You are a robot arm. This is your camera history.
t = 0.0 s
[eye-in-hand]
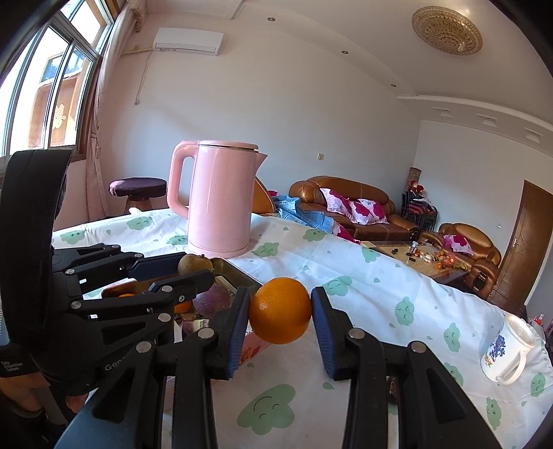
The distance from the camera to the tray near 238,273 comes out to 30 centimetres.
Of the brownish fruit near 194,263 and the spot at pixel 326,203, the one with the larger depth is the spot at pixel 326,203.
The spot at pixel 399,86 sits 258 centimetres from the camera.
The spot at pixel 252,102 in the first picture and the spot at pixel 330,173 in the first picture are 154 centimetres apart.
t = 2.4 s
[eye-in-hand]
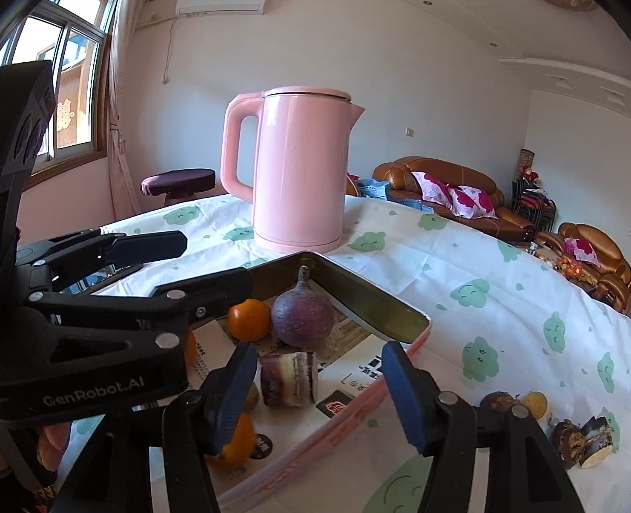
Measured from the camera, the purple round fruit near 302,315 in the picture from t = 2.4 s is 18 centimetres away.
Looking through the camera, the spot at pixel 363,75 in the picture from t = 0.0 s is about 253 centimetres away.
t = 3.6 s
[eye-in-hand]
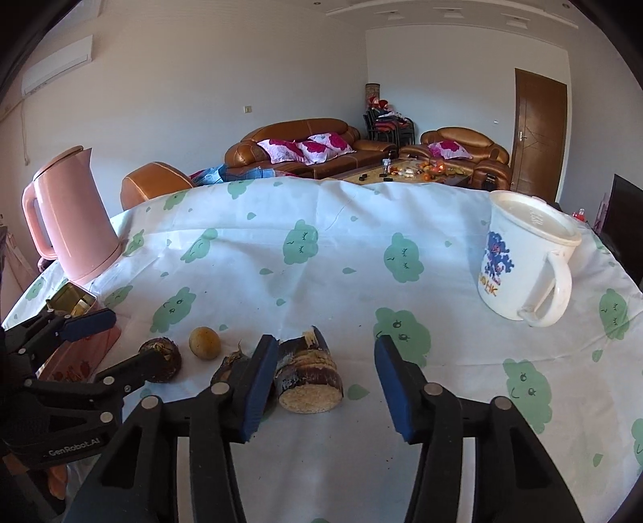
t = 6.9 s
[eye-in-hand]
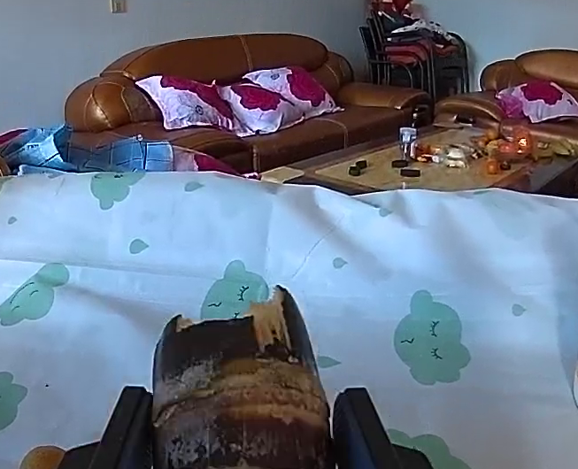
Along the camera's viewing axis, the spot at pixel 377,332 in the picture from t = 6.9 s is 31 centimetres out.
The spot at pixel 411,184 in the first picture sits 356 centimetres from the camera.
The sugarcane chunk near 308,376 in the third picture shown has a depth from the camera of 12 centimetres.
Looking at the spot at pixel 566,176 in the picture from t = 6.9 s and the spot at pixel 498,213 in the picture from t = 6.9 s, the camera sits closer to the spot at pixel 498,213 in the picture from t = 6.9 s.
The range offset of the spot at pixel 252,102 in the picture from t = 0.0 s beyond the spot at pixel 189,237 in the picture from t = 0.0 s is 175 centimetres.
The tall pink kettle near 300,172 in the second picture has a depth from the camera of 32 centimetres.
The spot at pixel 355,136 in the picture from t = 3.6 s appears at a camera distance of 315 centimetres.
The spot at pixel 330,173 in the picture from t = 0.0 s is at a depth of 301 centimetres.
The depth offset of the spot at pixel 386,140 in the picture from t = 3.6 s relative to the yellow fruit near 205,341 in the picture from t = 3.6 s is 314 centimetres.
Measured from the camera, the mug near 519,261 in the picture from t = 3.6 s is 15 centimetres away.
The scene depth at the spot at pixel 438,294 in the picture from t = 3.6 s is 22 centimetres.
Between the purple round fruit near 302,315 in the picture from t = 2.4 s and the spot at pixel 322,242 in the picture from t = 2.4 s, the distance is 19 centimetres.
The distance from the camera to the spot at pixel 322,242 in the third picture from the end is 36 centimetres.
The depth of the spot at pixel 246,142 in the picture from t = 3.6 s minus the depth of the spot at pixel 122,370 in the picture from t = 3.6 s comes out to 212 centimetres.
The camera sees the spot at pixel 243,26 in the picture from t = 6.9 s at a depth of 339 centimetres.
